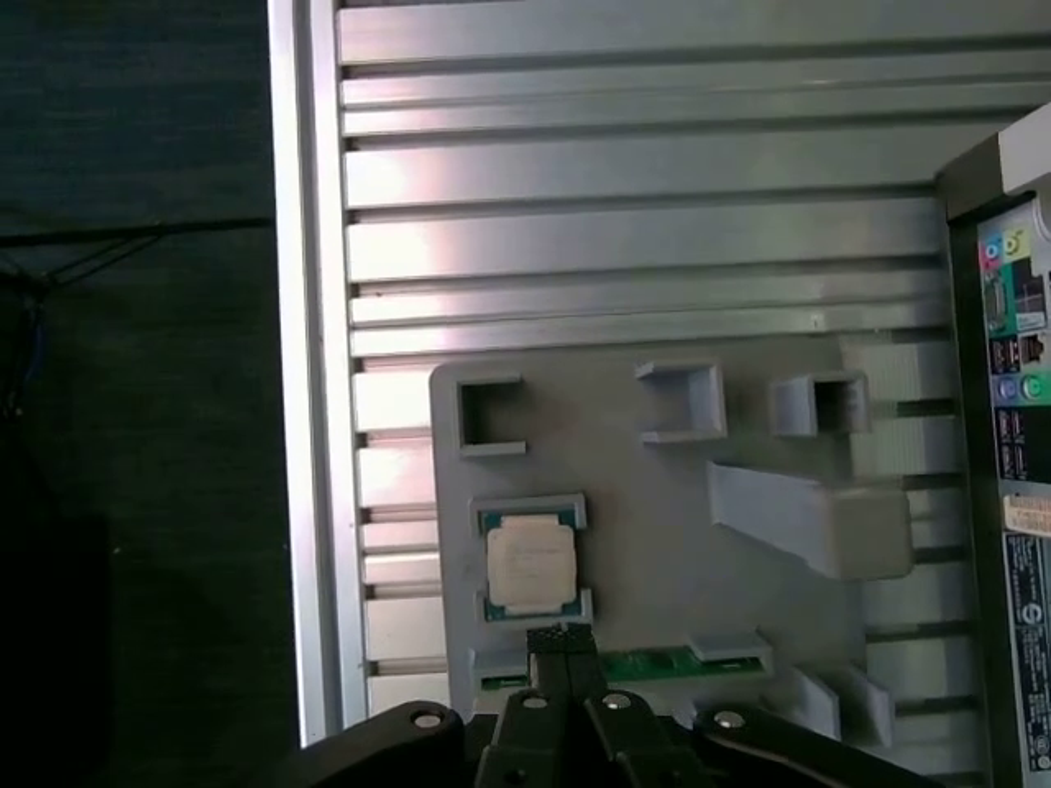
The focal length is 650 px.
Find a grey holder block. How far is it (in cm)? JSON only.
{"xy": [848, 529], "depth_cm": 20.0}
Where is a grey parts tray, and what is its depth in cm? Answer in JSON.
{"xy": [626, 434], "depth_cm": 34.0}
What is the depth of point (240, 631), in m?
1.157
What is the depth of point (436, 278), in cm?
34.8
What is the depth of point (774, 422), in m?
0.339
